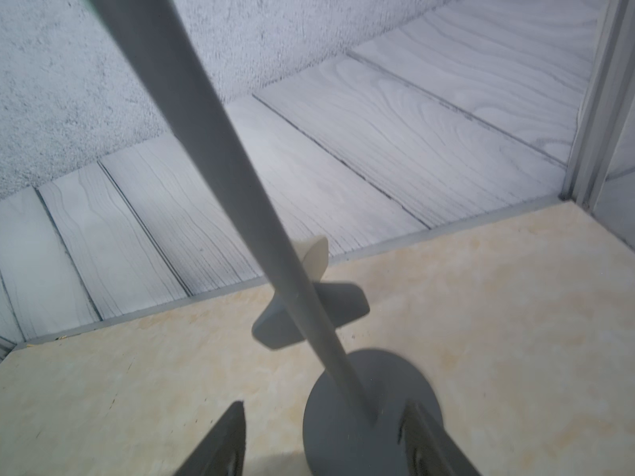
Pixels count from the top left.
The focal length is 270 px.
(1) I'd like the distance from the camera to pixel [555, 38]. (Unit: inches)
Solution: I'd say 11.0 in.
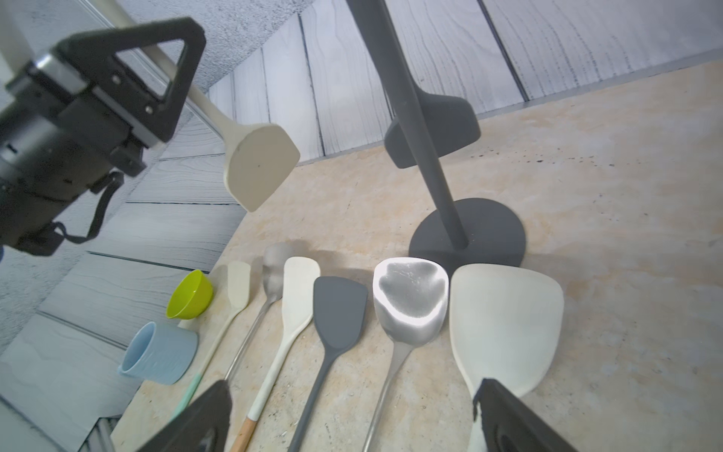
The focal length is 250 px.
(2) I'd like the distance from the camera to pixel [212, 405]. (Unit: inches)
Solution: I'd say 3.2 in.
